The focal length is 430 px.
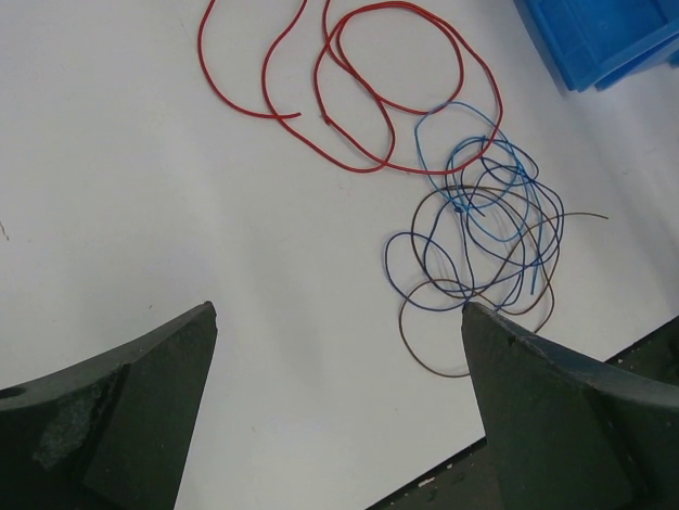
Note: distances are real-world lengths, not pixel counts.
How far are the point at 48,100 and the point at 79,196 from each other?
0.282 ft

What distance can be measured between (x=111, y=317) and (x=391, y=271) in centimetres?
23.0

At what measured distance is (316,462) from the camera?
1.085ft

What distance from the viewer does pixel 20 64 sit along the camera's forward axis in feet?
1.124

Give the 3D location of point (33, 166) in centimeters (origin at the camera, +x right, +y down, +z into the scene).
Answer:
(-23.8, -6.9, 32.8)

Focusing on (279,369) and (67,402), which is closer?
(67,402)

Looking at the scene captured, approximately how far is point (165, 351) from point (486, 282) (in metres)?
0.348

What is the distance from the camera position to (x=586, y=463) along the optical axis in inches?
2.89

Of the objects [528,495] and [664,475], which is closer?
[664,475]

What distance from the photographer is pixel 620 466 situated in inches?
2.54

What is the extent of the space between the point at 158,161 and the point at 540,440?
0.347 m

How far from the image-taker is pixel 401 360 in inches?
14.39

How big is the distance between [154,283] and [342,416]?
0.601 ft

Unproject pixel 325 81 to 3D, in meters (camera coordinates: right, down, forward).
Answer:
(-0.013, -0.166, 0.408)

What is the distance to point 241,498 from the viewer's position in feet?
1.024

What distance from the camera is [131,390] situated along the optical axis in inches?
3.53

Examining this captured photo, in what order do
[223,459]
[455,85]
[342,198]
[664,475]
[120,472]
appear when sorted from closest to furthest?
[664,475] < [120,472] < [223,459] < [342,198] < [455,85]

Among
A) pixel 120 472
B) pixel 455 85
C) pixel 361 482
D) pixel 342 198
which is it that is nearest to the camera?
pixel 120 472

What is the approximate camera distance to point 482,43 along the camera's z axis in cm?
46.6

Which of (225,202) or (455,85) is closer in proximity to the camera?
(225,202)

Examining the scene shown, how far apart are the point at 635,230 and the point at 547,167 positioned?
124 millimetres

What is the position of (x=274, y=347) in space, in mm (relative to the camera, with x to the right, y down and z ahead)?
(-52, 75, 342)

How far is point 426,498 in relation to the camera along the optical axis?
1.127ft
